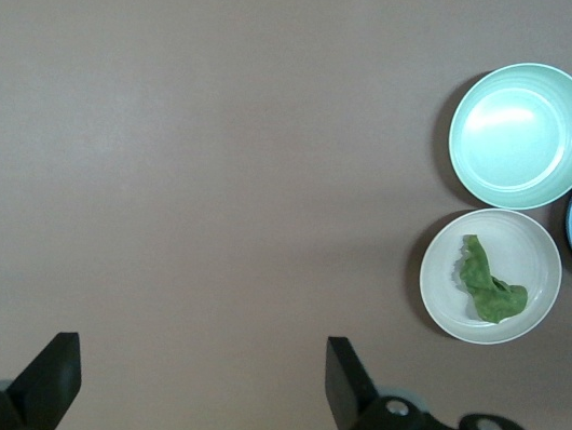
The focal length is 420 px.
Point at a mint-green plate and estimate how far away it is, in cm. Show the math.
Location: (511, 130)
Opposite edges: (510, 66), (510, 207)
Span in the image = 207 - 66 = 141 px
Physical span ≈ 19.2 cm
Distance from the camera = focal length × physical span / span in the image = 420 × 19.2 / 141 = 57.2 cm
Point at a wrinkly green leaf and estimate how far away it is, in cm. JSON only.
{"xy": [499, 301], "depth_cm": 59.1}
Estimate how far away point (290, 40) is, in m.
0.58
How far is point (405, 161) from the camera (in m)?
0.60
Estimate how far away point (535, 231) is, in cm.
58.0
